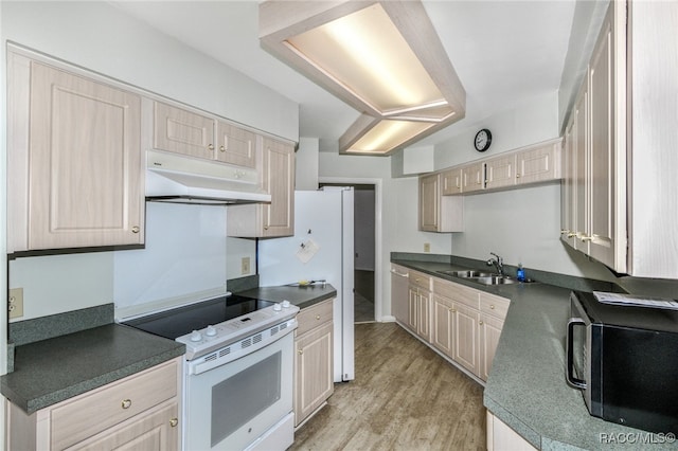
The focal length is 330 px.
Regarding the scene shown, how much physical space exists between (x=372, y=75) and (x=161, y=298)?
191 cm

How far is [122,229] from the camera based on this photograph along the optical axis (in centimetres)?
156

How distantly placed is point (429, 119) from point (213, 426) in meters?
2.57

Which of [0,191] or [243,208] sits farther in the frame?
[243,208]

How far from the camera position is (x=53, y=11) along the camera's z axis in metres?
1.30

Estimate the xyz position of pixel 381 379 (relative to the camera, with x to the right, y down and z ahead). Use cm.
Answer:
(39, 142, 301)

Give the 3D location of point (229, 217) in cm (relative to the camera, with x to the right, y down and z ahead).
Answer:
(-82, -6, 246)

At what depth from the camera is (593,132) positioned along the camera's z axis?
1205mm

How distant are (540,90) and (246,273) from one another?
264 centimetres

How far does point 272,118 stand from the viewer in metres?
2.40

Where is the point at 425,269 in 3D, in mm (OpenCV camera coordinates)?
(963, 490, 3656)

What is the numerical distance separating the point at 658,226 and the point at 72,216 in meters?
2.00

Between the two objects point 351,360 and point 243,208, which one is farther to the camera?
point 351,360

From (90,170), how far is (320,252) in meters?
1.71

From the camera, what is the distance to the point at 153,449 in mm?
1370

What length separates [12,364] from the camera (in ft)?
4.03

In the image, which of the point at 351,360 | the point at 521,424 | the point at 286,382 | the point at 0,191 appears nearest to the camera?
the point at 521,424

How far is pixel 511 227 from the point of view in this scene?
3309 mm

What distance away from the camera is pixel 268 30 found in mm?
1471

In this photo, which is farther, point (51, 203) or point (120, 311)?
point (120, 311)

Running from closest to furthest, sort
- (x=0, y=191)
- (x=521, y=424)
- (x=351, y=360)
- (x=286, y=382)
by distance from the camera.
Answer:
(x=521, y=424), (x=0, y=191), (x=286, y=382), (x=351, y=360)

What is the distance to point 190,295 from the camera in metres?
2.19

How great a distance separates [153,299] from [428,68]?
210 cm
